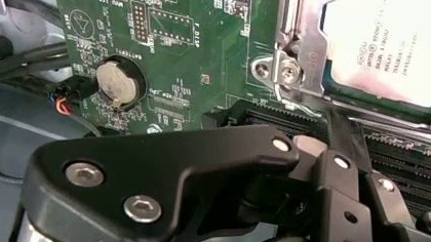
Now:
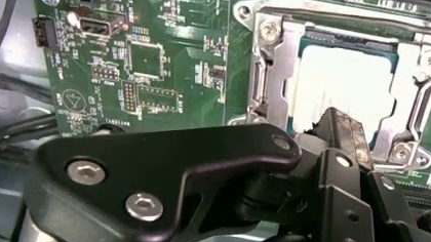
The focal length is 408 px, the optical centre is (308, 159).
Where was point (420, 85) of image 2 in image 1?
out of view
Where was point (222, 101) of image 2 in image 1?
[246, 33]
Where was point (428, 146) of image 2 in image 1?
out of view
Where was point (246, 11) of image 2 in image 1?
out of view
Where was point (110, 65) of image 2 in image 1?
out of view
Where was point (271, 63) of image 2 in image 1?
out of view
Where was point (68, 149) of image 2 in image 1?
on the gripper
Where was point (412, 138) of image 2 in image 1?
out of view
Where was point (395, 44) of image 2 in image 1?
out of view
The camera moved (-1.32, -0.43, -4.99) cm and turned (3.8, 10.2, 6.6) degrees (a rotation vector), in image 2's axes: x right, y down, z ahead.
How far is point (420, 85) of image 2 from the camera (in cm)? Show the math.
In image 1: out of view, so can't triangulate
Estimated depth: about 18.1 cm
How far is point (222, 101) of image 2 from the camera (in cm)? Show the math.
In image 1: (246, 33)
Lens distortion: small
Corrected for the turn = (246, 33) rotated by (-3.8, -10.2, -6.6) degrees = (158, 69)
Shift in x = 158 - 222 = -64 px
Pixels from centre = 158 - 308 = -150 px
Depth = (focal length * move right - pixels from centre * move ahead) / shift = (408 * (-1.32) - (-150) * (-4.99)) / (-64) = (-538.56 - 748.5) / (-64) = -1287.06 / (-64) = 20.1 cm
